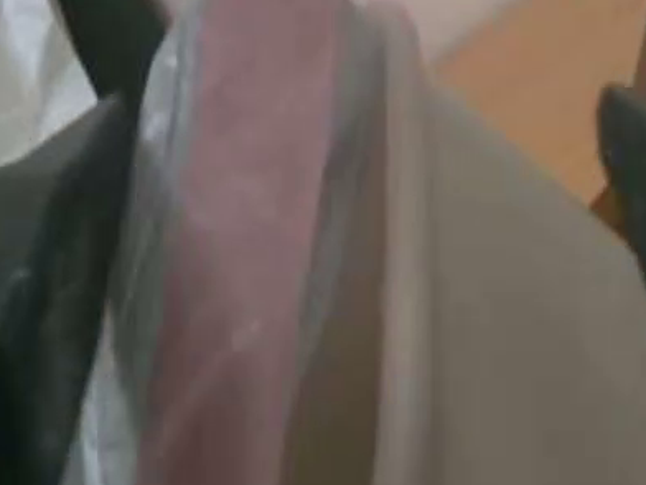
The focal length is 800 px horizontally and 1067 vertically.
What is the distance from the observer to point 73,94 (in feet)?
2.461

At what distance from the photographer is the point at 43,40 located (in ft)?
2.450

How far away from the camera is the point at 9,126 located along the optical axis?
738 mm

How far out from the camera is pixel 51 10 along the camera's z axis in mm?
749

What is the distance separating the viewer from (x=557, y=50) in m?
0.513

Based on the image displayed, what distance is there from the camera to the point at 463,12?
2.284 feet

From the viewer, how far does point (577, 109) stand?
431 millimetres

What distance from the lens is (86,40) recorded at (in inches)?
32.19
